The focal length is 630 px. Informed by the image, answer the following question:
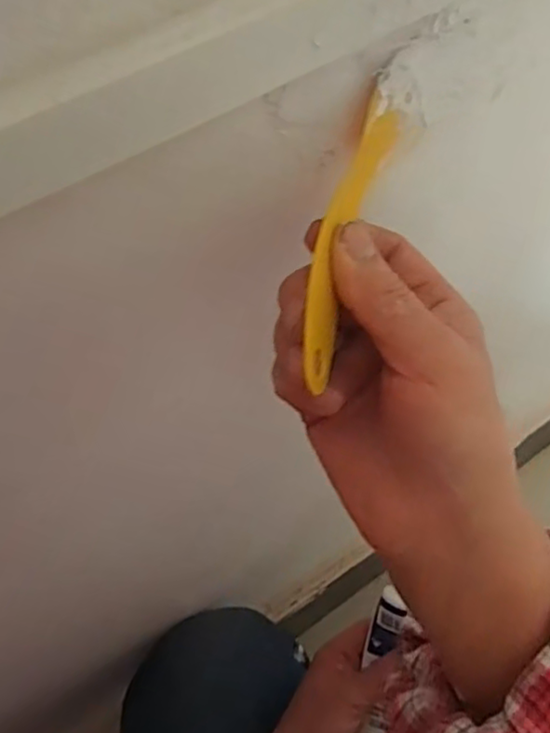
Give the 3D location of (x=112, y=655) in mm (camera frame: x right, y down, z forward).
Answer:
(-116, 214, 546)

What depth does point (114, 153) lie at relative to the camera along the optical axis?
163mm

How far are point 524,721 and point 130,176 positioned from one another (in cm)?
19.7

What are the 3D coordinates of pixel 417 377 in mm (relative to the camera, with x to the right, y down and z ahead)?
(46, 2, 195)

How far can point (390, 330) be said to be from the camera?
199mm

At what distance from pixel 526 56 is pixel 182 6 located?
0.150 metres

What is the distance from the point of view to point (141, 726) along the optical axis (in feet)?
1.715

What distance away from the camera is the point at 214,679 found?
514 mm

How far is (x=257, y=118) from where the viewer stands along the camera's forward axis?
191mm

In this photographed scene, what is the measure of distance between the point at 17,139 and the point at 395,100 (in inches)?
4.84

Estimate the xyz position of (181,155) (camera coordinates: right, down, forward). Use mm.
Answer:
(-26, -63, 184)

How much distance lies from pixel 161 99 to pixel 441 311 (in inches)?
4.60

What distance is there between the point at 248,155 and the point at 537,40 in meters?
0.131

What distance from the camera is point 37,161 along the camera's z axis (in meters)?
0.154

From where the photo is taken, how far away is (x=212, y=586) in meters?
0.532

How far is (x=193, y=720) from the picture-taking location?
504mm

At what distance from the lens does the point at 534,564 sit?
20.3 centimetres
